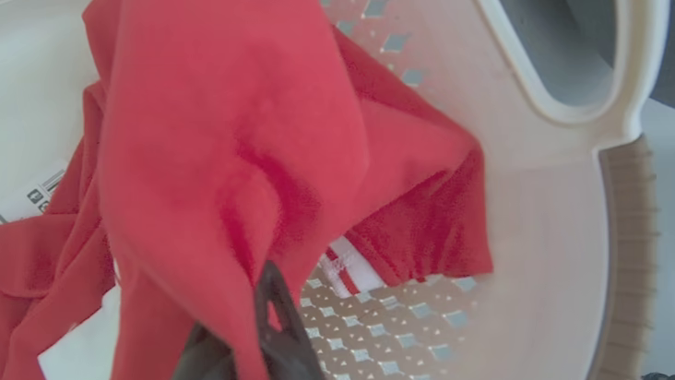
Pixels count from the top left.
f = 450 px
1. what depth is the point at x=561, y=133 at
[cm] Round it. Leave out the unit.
15
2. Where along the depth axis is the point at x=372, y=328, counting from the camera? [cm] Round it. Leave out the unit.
17
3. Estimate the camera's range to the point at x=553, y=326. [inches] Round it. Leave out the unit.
6
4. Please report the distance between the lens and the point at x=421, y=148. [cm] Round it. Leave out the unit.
16
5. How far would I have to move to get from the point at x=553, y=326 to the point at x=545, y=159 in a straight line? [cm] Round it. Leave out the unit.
5
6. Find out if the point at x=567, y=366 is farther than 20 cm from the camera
No.
